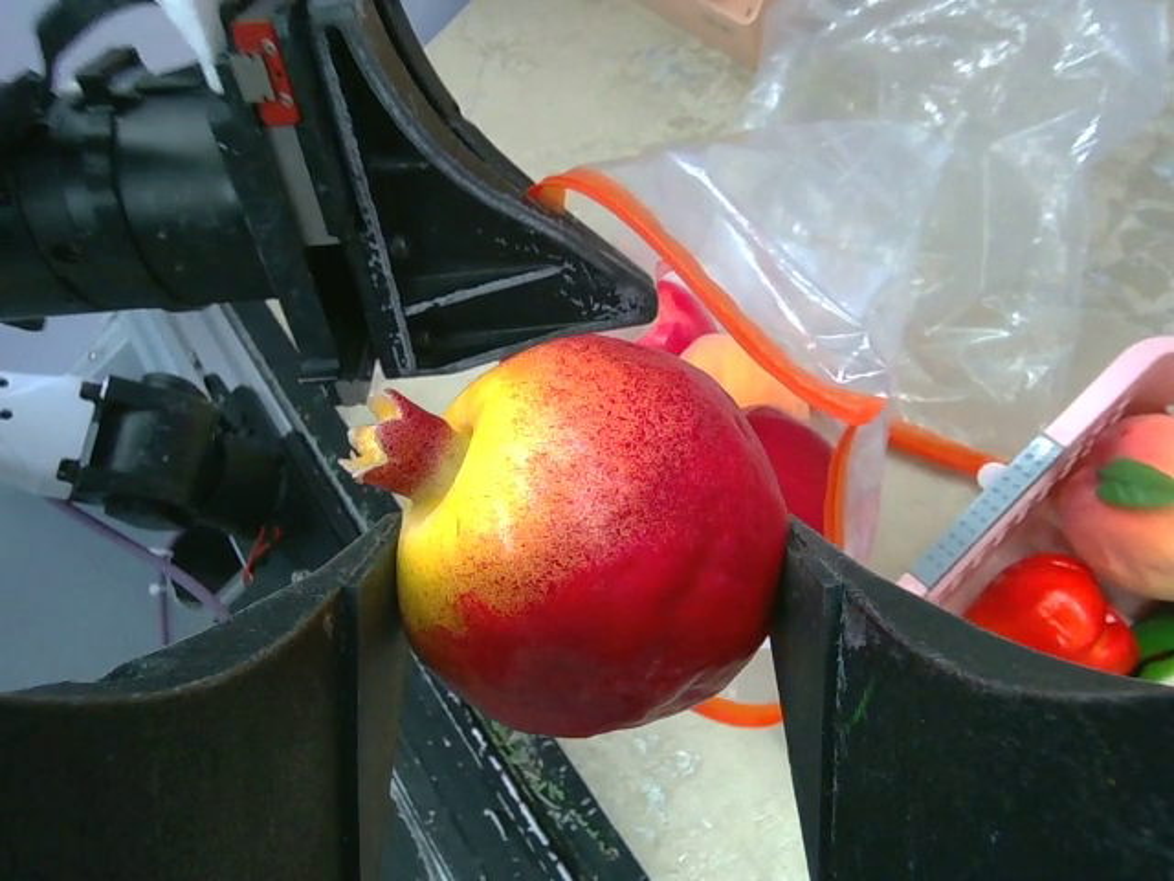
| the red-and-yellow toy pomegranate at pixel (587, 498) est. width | 0.06 m |
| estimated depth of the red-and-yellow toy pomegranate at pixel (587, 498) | 0.11 m |
